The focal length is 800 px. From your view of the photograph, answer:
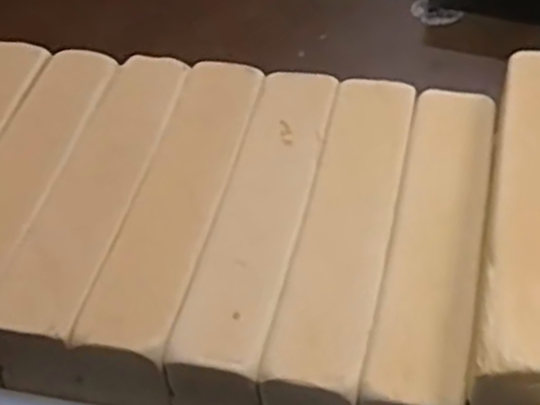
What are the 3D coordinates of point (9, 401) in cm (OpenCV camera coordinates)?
(-21.8, 16.7, 67.1)

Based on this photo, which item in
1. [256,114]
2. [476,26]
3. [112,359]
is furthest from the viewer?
[476,26]

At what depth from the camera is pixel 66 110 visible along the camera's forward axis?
0.794 metres

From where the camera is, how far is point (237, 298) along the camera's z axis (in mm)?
632

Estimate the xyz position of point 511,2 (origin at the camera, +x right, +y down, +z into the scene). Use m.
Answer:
(0.642, -0.531, 2.116)

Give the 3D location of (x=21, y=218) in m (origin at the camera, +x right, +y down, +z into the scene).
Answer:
(-0.219, 0.014, 0.711)

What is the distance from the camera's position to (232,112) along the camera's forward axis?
2.580 feet

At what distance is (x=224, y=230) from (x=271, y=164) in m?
0.089

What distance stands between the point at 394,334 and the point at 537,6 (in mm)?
1721

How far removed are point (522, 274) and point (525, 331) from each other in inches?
1.85

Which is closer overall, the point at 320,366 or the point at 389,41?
the point at 320,366

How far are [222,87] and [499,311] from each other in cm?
39.1

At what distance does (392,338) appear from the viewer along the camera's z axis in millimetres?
595

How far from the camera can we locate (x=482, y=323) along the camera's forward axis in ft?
1.733

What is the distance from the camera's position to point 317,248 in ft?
2.182

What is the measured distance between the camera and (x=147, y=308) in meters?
0.630

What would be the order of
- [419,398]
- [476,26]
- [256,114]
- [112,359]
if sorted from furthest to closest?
[476,26] → [256,114] → [112,359] → [419,398]

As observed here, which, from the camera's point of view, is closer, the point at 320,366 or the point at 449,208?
the point at 320,366

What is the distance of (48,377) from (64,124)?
0.826 feet

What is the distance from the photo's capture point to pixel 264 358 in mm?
594

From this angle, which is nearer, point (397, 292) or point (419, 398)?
point (419, 398)

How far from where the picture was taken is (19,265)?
26.37 inches

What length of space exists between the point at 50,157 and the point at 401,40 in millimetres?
1551
